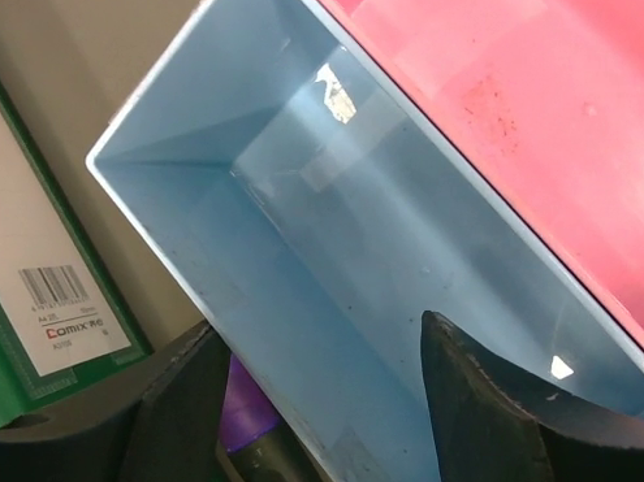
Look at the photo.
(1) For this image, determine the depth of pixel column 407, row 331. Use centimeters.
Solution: 18.0 cm
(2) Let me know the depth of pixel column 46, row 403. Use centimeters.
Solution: 16.1 cm
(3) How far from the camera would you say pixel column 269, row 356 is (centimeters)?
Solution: 13.9 cm
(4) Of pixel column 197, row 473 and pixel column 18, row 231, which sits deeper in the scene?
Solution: Pixel column 18, row 231
